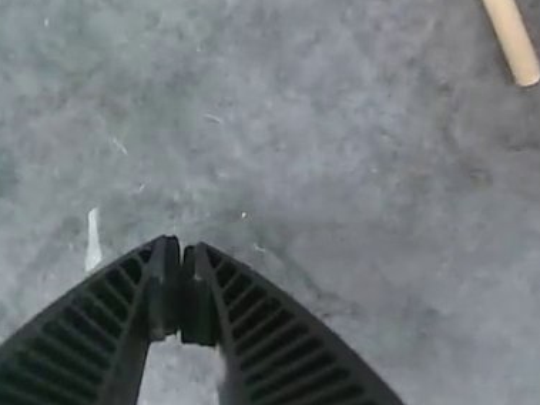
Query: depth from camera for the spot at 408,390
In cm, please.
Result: 15.9 cm
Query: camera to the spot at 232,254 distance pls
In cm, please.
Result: 15.0 cm
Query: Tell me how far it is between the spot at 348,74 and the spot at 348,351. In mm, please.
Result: 70 mm
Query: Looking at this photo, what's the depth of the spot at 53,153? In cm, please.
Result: 14.2 cm
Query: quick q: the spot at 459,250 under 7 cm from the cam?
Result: no
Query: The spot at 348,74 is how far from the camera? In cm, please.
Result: 14.7 cm
